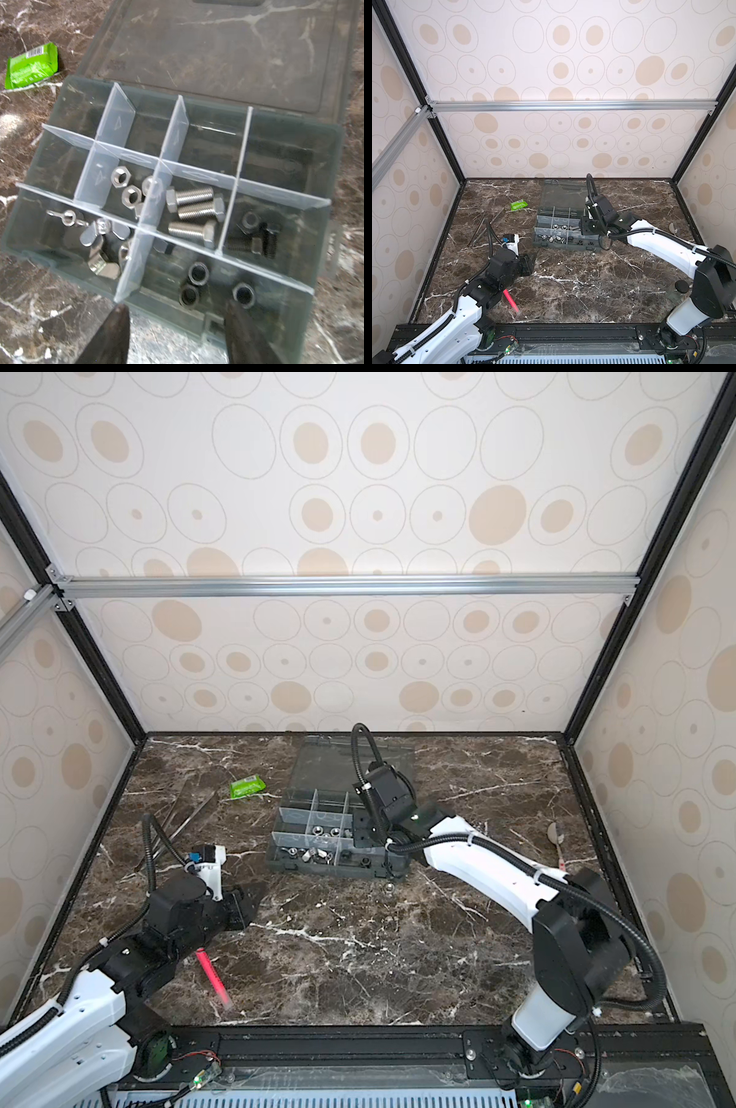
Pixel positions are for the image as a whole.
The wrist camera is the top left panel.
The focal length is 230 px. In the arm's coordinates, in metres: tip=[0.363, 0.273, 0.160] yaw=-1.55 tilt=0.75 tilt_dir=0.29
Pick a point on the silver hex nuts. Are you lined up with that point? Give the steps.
Silver hex nuts: pixel (129, 191)
Going straight down, the gripper lands at: (208, 276)
Gap right in the picture ≈ -0.087 m
Gap up in the picture ≈ 0.086 m
Picture right, in the arm's axes = (cos(yaw), sin(yaw)) = (cos(-1.55), sin(-1.55)) = (0.021, -1.000)
Picture up, in the arm's axes = (-sin(yaw), cos(yaw)) = (1.000, 0.021)
Move = gap right × picture right + gap up × picture up = -0.087 × (0.021, -1.000) + 0.086 × (1.000, 0.021) = (0.084, 0.089) m
Goal = tip + move = (0.363, 0.273) + (0.084, 0.089) = (0.447, 0.362) m
Distance to move = √(0.084² + 0.089²) = 0.122 m
Lined up (within 0.02 m)? 0.122 ≥ 0.02, so no
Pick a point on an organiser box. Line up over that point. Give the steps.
Organiser box: pixel (287, 318)
Going straight down, the gripper lands at: (208, 276)
Gap right in the picture ≈ 0.069 m
Gap up in the picture ≈ -0.032 m
Picture right, in the arm's axes = (cos(yaw), sin(yaw)) = (cos(-1.55), sin(-1.55)) = (0.021, -1.000)
Picture up, in the arm's axes = (-sin(yaw), cos(yaw)) = (1.000, 0.021)
Move = gap right × picture right + gap up × picture up = 0.069 × (0.021, -1.000) + (-0.032) × (1.000, 0.021) = (-0.031, -0.070) m
Goal = tip + move = (0.363, 0.273) + (-0.031, -0.070) = (0.332, 0.203) m
Distance to move = √((-0.031)² + (-0.070)²) = 0.077 m
Lined up before the move (within 0.02 m)? 0.077 ≥ 0.02, so no
